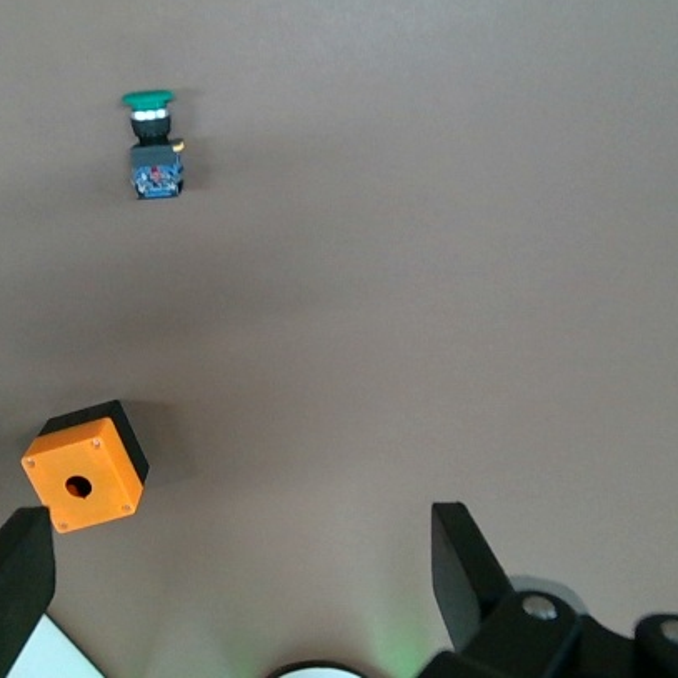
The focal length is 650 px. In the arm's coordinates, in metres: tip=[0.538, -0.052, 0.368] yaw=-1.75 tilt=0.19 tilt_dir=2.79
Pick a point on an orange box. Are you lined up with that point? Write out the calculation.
Orange box: at (87, 465)
Spot straight below the gripper: (281, 216)
Offset right in the picture ~ -0.158 m
Offset up in the picture ~ -0.192 m
Picture right, in the arm's axes = (cos(yaw), sin(yaw)) = (cos(-1.75), sin(-1.75)) = (-0.178, -0.984)
Picture up, in the arm's axes = (-sin(yaw), cos(yaw)) = (0.984, -0.178)
Move = offset right * picture right + offset up * picture up = -0.158 * (-0.178, -0.984) + (-0.192) * (0.984, -0.178) = (-0.161, 0.190) m
New position = tip + move = (0.538, -0.052) + (-0.161, 0.190) = (0.377, 0.138) m
Distance to move = sqrt((-0.161)**2 + 0.190**2) = 0.249 m
Lined up (within 0.02 m)? 0.249 >= 0.02, so no
